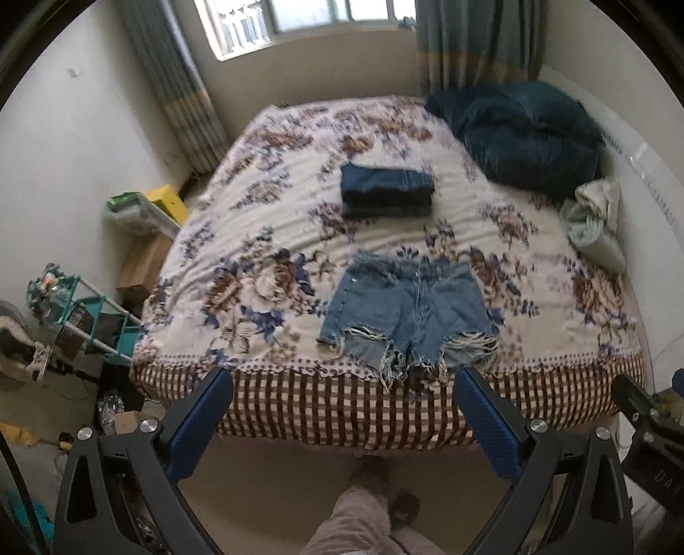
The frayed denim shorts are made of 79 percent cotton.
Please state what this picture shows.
The picture shows a bedroom in which denim shorts and a folded dark garment lie on a bed with a floral cover, seen between the jaws of a gripper.

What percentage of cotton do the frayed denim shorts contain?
The frayed denim shorts contain 79 percent cotton.

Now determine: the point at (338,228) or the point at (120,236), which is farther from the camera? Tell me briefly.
the point at (120,236)

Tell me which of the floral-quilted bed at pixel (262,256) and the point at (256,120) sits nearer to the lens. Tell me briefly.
Looks like the floral-quilted bed at pixel (262,256).

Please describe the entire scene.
A bed with a floral cover and a checked border fills the middle of a room, with frayed denim shorts, a folded dark garment and a dark bundle lying on it. Curtains hang beside a window at the back, and a small teal shelf and some boxes stand to the left. The black and blue jaws of a gripper appear in the foreground, with a person's leg visible at the bottom.

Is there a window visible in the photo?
Yes, there is.

